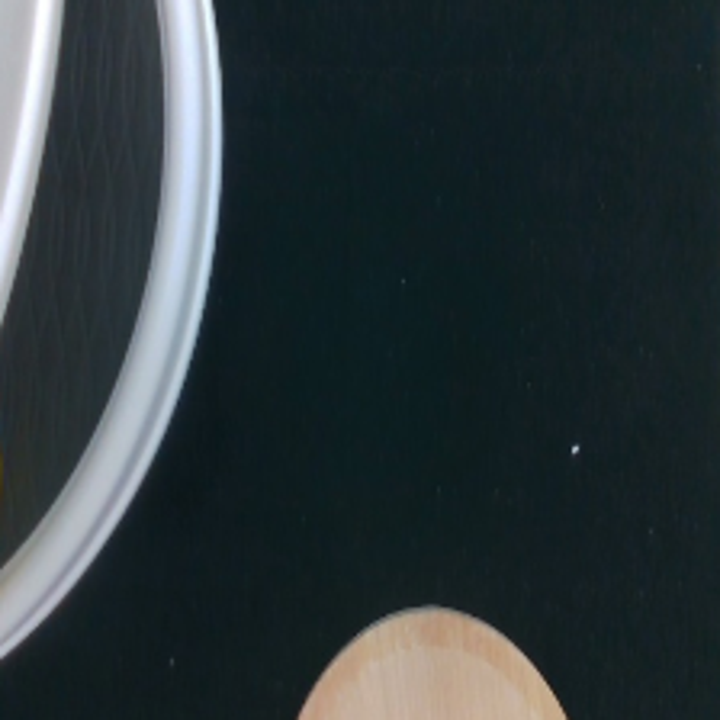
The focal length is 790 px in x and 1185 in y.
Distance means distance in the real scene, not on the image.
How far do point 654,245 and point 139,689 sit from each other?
0.772 ft

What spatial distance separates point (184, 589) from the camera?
0.315 m

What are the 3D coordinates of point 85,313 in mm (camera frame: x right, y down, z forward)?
(-106, -12, 295)

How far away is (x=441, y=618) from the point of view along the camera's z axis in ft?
1.014

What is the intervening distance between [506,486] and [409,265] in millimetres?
70

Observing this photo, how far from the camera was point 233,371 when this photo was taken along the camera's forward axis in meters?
0.316

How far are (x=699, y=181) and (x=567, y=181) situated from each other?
2.04 inches

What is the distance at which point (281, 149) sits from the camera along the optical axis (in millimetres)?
318

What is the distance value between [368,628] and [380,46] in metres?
0.155

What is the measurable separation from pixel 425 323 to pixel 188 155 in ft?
0.332

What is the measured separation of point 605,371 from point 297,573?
134 mm

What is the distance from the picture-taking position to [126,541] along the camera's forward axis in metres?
0.315

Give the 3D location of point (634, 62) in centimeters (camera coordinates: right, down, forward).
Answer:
(10.5, -7.9, 31.8)

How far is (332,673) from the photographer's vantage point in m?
0.310

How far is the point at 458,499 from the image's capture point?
1.031ft

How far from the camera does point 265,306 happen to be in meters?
0.316

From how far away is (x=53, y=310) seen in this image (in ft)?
0.968

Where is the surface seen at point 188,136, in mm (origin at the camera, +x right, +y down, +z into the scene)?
(-68, -56, 295)
